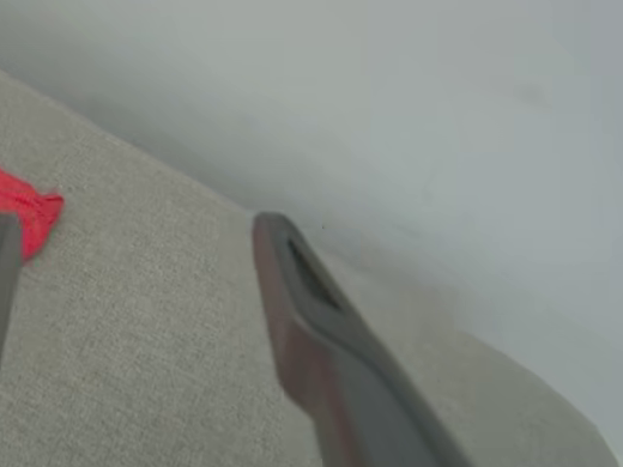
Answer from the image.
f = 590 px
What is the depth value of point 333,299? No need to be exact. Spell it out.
eighty-nine millimetres
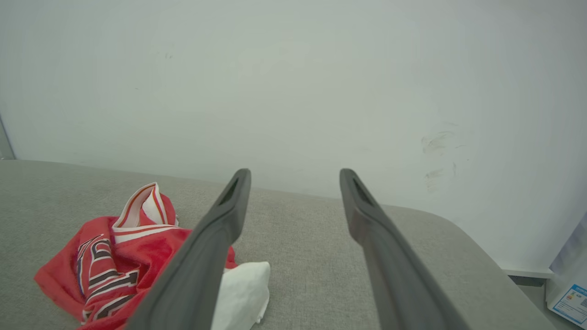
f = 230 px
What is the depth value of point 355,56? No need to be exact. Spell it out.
five hundred forty-four millimetres
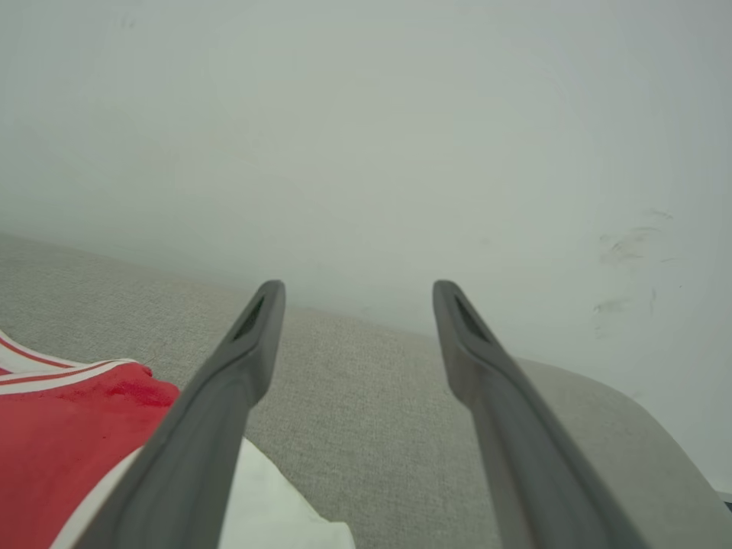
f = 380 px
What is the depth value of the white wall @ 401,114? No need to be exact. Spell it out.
four hundred eighty-six millimetres
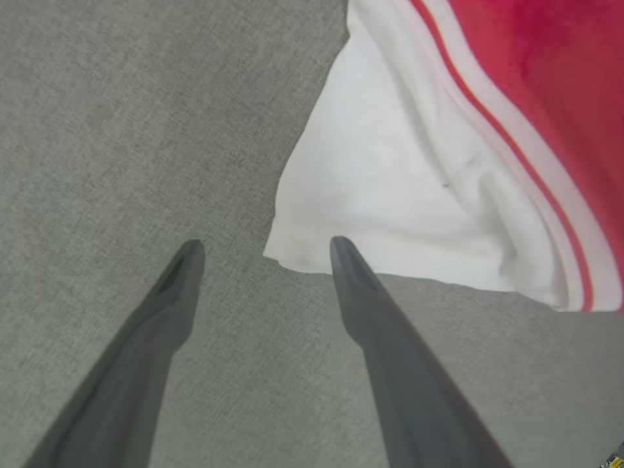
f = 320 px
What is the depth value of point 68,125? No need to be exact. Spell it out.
one hundred fifteen millimetres
